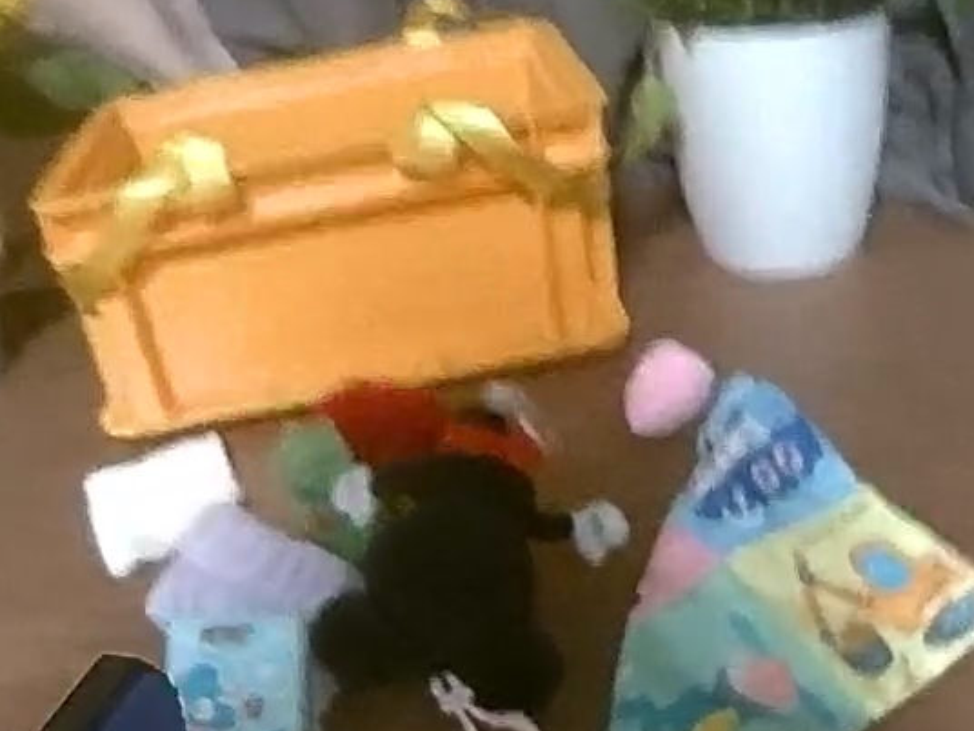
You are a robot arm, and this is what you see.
**Which direction, right or left, would a camera pan that heads away from the potted green plant seen at column 771, row 11?**
Left

**Were the white pot seen at column 782, row 110 exchanged with an item placed at the very middle of the picture, in which direction, right or left, would the item be carried?**
Right

**Between the claim that the potted green plant seen at column 771, row 11 is further left than the black plush seen at column 447, row 570 and the claim that the black plush seen at column 447, row 570 is further left than the potted green plant seen at column 771, row 11, which is correct, the second claim or the first claim?**
The second claim

**Imagine walking toward the camera from a point far beyond both objects along its line of sight. Which would you reach second, the potted green plant seen at column 771, row 11 or the black plush seen at column 447, row 570?**
The black plush

